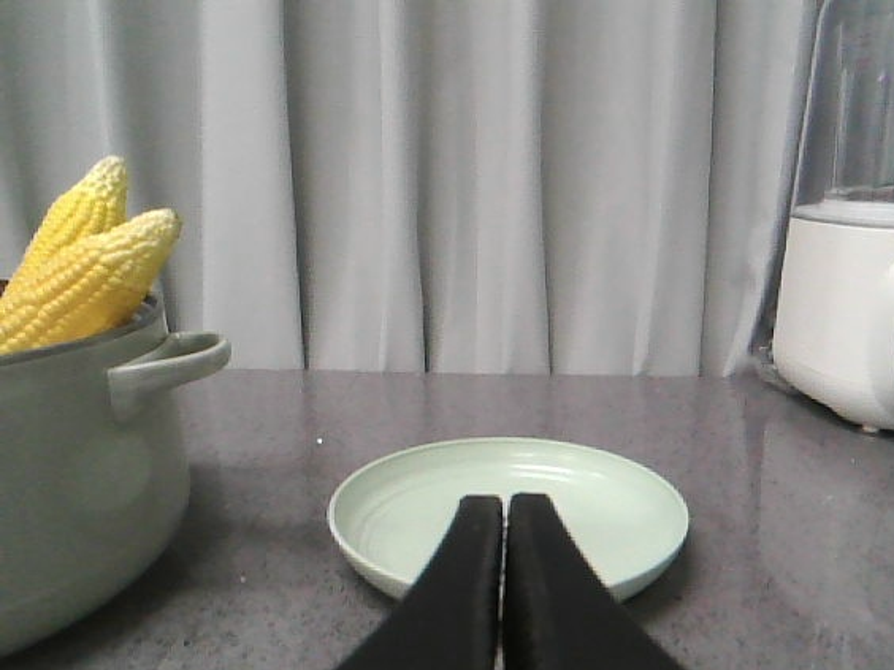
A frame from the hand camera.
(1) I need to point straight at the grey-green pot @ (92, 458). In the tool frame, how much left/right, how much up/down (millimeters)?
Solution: 179mm to the left; 94mm down.
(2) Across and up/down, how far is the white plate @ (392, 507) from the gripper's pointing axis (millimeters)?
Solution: 68mm to the left; 185mm down.
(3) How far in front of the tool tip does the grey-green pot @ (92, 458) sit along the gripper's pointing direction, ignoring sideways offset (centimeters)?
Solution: 20cm.
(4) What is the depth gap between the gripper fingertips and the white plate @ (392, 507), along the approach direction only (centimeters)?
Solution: 31cm.
